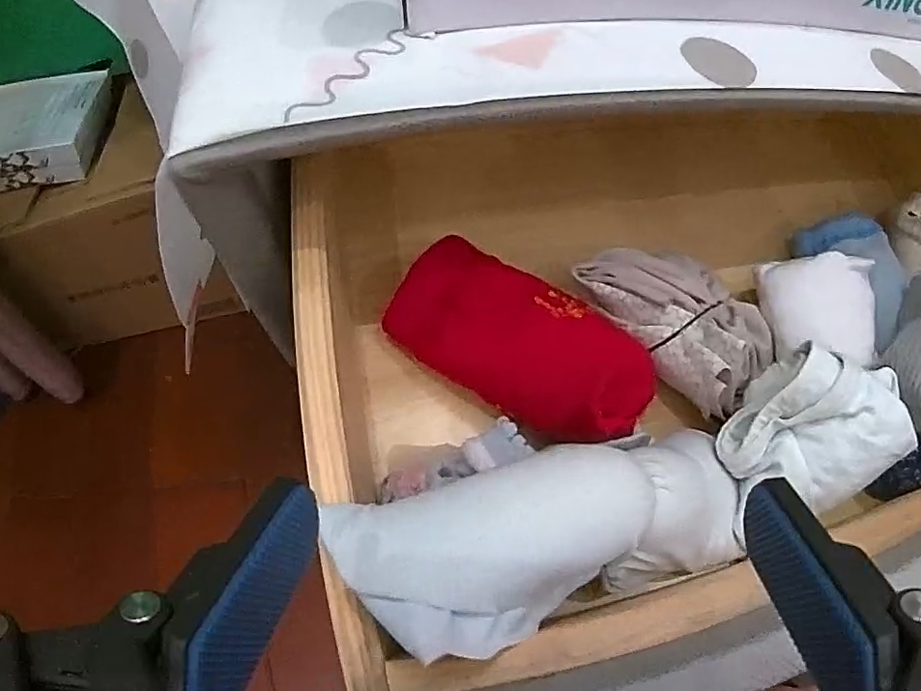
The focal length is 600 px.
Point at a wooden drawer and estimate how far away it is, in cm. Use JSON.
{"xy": [718, 187], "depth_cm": 36.5}
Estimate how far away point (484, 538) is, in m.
0.173
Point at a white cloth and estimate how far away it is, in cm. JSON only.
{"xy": [820, 302], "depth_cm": 27.4}
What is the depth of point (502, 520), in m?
0.178
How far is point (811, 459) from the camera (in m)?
0.226
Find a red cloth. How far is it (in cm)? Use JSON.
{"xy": [492, 328], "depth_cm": 25.9}
